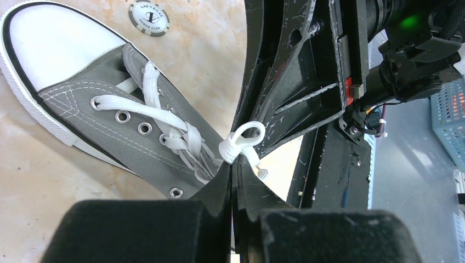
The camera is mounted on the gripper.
<question>Tearing strips off a print of this image starting at its top, which of the round token near (149, 18) or the sneaker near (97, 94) is torn away first?
a) the round token
b) the sneaker</question>
<answer>a)</answer>
<question>If someone denied that the round token near (149, 18) is nearer the camera than the sneaker, would they be right or wrong?
a) wrong
b) right</question>
<answer>b)</answer>
<question>In photo terms, if a rope tied to the sneaker is pulled leftwards, does the sneaker move toward the centre or away from the centre?
a) away from the centre
b) toward the centre</question>
<answer>a)</answer>
<question>Comparing closeness to the camera, which of these claims is accurate: the round token near (149, 18) is nearer or the sneaker is nearer?
a) the sneaker is nearer
b) the round token is nearer</question>
<answer>a)</answer>
